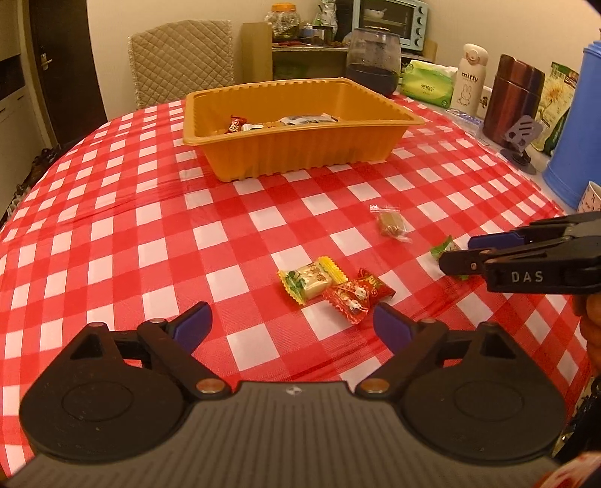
I need the actual distance from the spot at column 166, row 101 to the spot at column 138, row 25, not the on-screen one.
45.9 cm
Find the distance between the spot at column 138, row 25 and the camera.
84.3 cm
Out of the spot at column 104, row 241 and the spot at column 368, row 97, which is closer in?
The spot at column 104, row 241
Give the depth of the spot at column 287, row 63 relative to the camera.
125.0 cm
what depth is the spot at column 166, row 101 at
96.0 cm
Is the spot at column 228, row 124 more in the foreground than the spot at column 292, row 156?
No
Please give distance of the spot at column 368, row 97 from the spot at column 292, row 156.
18.3 cm
